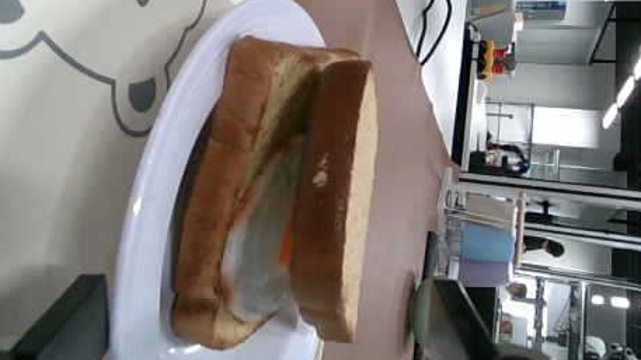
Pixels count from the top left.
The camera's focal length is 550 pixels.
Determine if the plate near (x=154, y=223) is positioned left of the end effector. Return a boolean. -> true
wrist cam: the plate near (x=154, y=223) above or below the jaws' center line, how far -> up by 27 mm
